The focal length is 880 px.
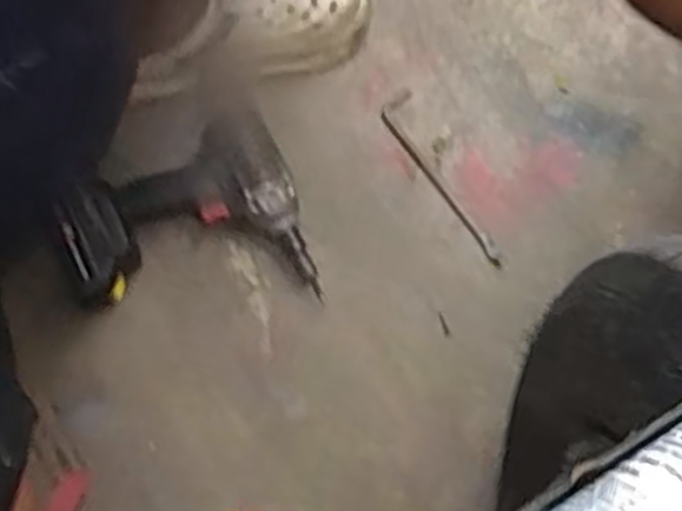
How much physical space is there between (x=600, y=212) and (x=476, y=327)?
6.68 inches

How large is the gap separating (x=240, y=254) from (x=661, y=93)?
17.88 inches

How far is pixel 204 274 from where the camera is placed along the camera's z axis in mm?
863

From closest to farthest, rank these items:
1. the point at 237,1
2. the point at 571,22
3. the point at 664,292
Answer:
1. the point at 664,292
2. the point at 237,1
3. the point at 571,22

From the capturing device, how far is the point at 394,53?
906 millimetres

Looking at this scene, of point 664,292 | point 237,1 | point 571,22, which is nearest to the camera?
point 664,292

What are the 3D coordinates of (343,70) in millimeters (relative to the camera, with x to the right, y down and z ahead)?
(2, -190, 901)

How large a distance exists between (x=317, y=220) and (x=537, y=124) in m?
0.245

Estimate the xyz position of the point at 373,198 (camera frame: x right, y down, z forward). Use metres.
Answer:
(0.033, -0.057, 0.884)

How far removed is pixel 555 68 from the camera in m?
0.910

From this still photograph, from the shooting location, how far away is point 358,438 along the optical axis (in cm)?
83.2

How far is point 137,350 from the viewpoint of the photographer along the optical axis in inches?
33.44

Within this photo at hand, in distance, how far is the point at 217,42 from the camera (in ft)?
2.844

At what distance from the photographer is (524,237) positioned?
877 millimetres

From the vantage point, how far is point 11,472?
496 mm

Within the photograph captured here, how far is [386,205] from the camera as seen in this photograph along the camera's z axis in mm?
884

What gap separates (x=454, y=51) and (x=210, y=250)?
32.2 cm

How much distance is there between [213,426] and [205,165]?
0.248m

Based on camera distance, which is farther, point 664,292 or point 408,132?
point 408,132

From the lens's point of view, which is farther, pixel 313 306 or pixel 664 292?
pixel 313 306

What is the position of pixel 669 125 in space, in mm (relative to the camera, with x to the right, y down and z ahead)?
(329, -131, 891)

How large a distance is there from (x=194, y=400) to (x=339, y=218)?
0.228m
